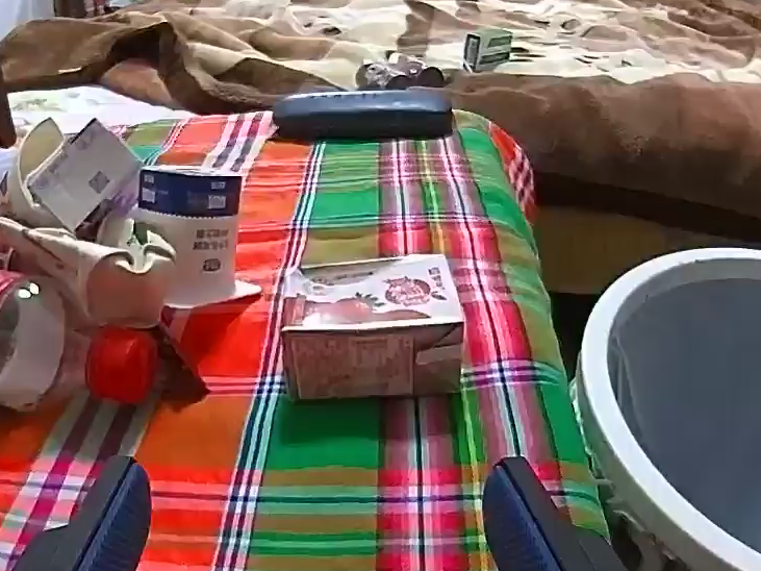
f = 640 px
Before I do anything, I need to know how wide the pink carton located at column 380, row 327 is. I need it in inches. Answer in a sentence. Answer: From the image, the width of the pink carton located at column 380, row 327 is estimated at 2.7 inches.
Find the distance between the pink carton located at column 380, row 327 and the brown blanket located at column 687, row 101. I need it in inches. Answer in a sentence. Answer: The distance from the pink carton located at column 380, row 327 to the brown blanket located at column 687, row 101 is 27.0 inches.
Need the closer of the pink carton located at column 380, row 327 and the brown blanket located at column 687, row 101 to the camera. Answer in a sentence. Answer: Looking at the pink carton located at column 380, row 327 and the brown blanket located at column 687, row 101, what sits nearer the lens is the pink carton.
